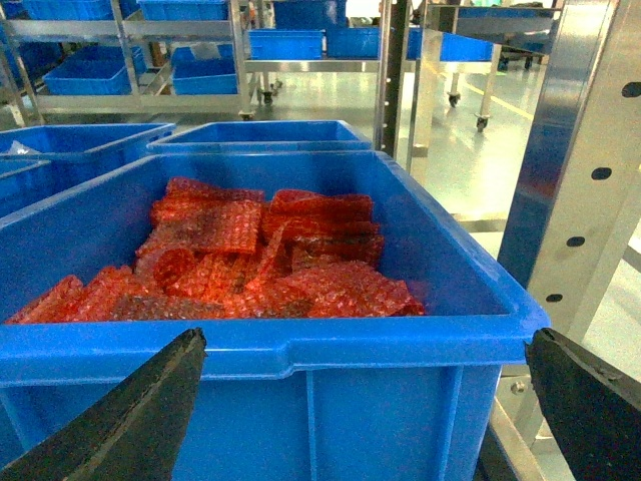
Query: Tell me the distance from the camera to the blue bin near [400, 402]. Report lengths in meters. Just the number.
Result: 0.191
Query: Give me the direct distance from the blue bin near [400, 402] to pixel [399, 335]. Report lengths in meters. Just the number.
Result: 0.044
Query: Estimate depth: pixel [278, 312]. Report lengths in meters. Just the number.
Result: 0.323
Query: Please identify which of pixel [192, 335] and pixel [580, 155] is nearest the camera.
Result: pixel [192, 335]
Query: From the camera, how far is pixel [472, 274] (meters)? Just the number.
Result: 0.230
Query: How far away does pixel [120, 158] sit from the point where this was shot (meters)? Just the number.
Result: 0.739
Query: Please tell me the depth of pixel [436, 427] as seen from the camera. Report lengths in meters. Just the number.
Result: 0.201
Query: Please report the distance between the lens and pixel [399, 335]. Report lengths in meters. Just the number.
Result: 0.168
